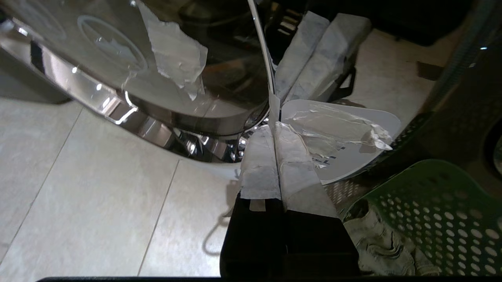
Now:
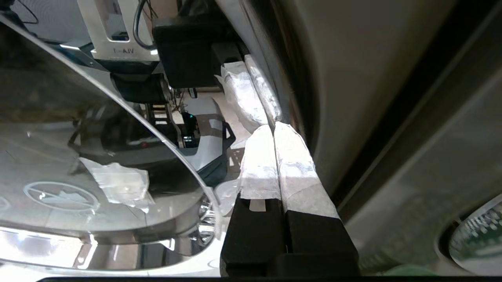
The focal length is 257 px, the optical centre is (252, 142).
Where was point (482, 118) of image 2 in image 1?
out of view
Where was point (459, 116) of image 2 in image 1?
out of view
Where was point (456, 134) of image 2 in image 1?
out of view
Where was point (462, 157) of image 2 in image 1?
out of view
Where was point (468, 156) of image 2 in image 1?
out of view
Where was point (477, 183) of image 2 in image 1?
out of view
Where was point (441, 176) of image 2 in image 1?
out of view
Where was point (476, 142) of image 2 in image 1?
out of view
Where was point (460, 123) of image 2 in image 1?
out of view
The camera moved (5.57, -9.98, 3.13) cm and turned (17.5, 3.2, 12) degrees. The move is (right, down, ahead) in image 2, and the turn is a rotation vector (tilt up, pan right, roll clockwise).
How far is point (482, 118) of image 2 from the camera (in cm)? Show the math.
Match in image 1: out of view, so can't triangulate
Estimated depth ~ 17.2 cm
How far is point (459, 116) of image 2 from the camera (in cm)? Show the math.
Match in image 1: out of view, so can't triangulate
Estimated depth ~ 18.0 cm
